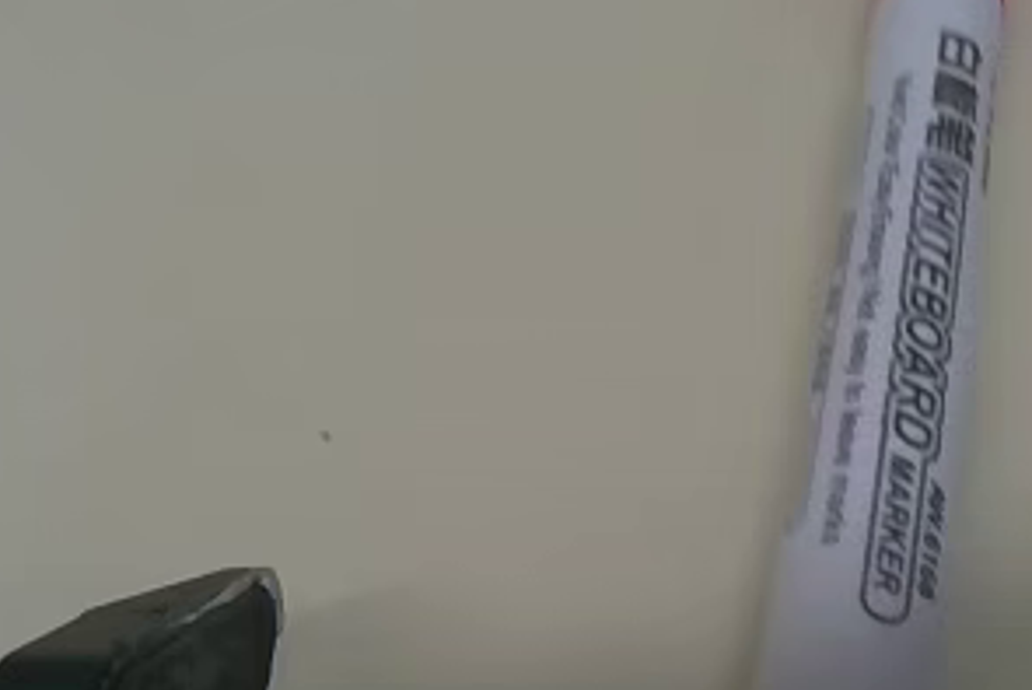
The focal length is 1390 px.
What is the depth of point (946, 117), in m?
0.135
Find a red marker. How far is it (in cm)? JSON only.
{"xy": [883, 506], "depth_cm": 11.2}
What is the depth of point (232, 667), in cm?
9.1
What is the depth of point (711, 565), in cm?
12.3
